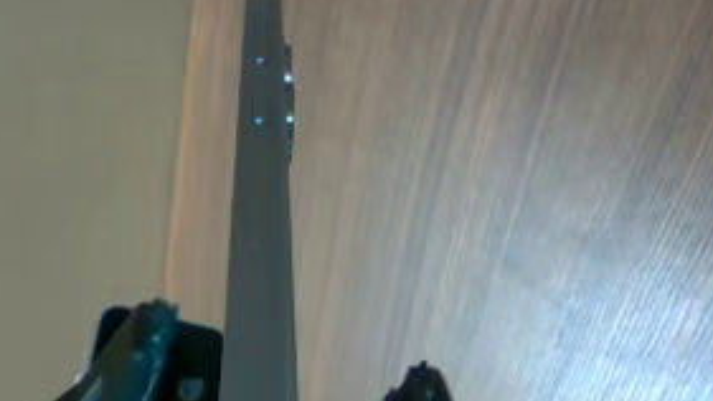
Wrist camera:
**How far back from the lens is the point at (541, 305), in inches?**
16.8 in, roughly.

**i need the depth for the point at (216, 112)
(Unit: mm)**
It's 586 mm away.

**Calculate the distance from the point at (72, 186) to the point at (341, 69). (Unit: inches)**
Roughly 9.0 in.

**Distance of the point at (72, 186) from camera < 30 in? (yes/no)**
yes

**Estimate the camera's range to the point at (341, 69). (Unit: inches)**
Depth: 19.0 in.

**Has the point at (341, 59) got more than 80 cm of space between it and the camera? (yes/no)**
no

